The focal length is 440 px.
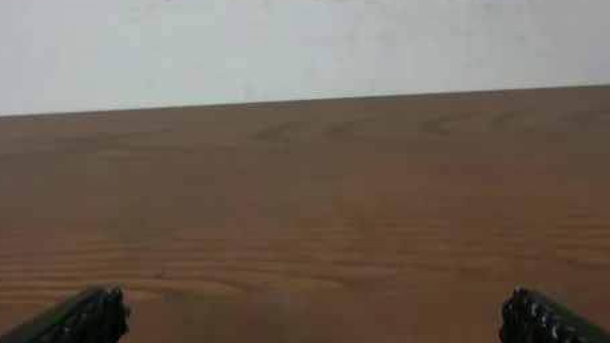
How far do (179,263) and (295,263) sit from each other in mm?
93

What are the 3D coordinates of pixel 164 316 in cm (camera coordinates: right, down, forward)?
(-9.8, 10.1, 30.6)

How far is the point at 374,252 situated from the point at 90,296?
283mm

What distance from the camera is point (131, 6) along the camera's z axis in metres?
0.541

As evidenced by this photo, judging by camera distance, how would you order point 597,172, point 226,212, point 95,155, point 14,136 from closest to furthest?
1. point 226,212
2. point 597,172
3. point 95,155
4. point 14,136

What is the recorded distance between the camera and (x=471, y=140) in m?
0.497

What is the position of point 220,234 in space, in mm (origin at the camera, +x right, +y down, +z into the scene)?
(-73, 54, 378)

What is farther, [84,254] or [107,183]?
[107,183]

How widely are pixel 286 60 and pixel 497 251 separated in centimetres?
36.9

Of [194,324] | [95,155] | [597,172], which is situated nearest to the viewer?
[194,324]

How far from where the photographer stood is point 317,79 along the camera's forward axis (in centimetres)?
60.2

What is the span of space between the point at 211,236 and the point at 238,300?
7.8cm

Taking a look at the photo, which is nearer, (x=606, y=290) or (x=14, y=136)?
(x=606, y=290)

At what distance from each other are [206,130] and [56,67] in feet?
0.748

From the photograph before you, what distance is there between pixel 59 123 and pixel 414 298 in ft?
1.702

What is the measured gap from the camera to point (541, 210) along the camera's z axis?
0.385 m

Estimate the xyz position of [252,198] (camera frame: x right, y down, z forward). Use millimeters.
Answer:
(-50, 26, 421)

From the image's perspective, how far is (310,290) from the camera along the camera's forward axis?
32.1cm

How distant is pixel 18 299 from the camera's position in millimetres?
326

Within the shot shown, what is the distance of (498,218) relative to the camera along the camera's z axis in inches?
14.92

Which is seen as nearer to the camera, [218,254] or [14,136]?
[218,254]

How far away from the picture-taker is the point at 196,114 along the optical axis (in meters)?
0.594

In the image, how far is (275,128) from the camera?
0.545 meters
